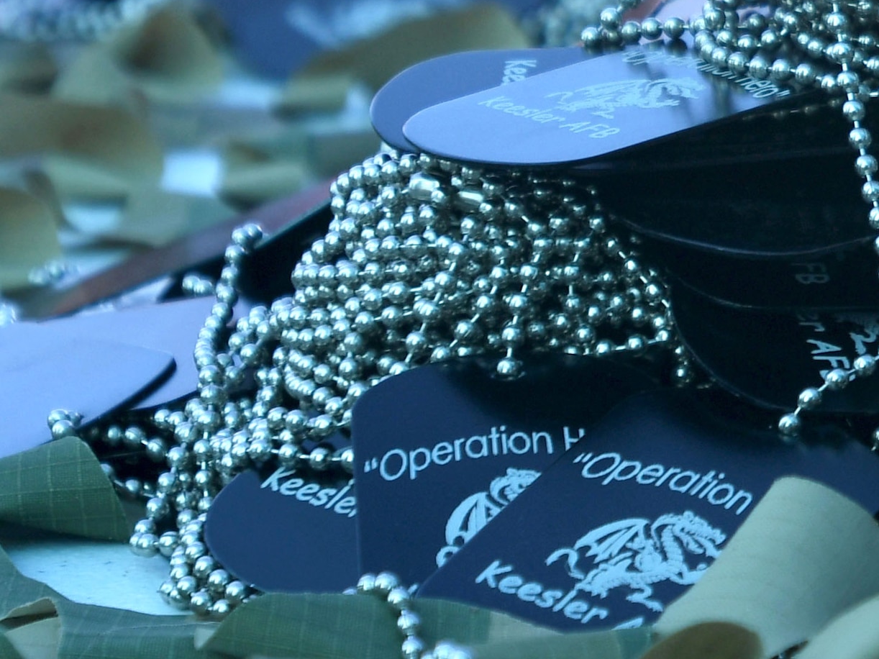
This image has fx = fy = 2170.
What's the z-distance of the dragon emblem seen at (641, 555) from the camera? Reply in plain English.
The estimated depth of the dragon emblem seen at (641, 555) from the camera is 19.5 centimeters.
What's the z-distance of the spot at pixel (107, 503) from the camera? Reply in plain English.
The estimated depth of the spot at pixel (107, 503) from the camera is 21.7 centimeters.
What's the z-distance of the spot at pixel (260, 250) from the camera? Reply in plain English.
The estimated depth of the spot at pixel (260, 250) from the camera is 24.6 centimeters.
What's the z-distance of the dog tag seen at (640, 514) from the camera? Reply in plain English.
The estimated depth of the dog tag seen at (640, 514) from the camera is 19.8 centimeters.
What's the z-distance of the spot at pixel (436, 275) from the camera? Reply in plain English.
The estimated depth of the spot at pixel (436, 275) from the camera is 22.0 centimeters.
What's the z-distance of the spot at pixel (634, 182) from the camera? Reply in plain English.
The estimated depth of the spot at pixel (634, 182) from the camera is 21.6 centimeters.
